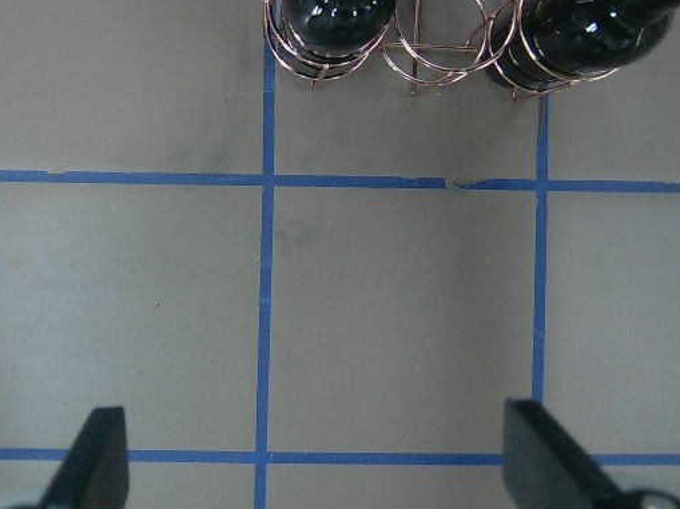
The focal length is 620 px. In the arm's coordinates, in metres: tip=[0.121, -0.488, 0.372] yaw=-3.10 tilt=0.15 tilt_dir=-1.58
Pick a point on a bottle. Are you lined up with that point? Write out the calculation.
Bottle: at (599, 18)
Going straight down, the gripper lands at: (278, 281)
Error right in the image ~ 0.187 m
Error up in the image ~ 0.166 m
Image right, in the arm's axes = (cos(yaw), sin(yaw)) = (cos(-3.10), sin(-3.10)) = (-0.999, -0.042)
Image up, in the arm's axes = (-sin(yaw), cos(yaw)) = (0.042, -0.999)
Move = error right * image right + error up * image up = 0.187 * (-0.999, -0.042) + 0.166 * (0.042, -0.999) = (-0.180, -0.174) m
Target = tip + move = (0.121, -0.488) + (-0.180, -0.174) = (-0.059, -0.662) m
Distance to move = sqrt((-0.180)**2 + (-0.174)**2) = 0.250 m
Lined up (within 0.02 m)? 0.250 >= 0.02, so no
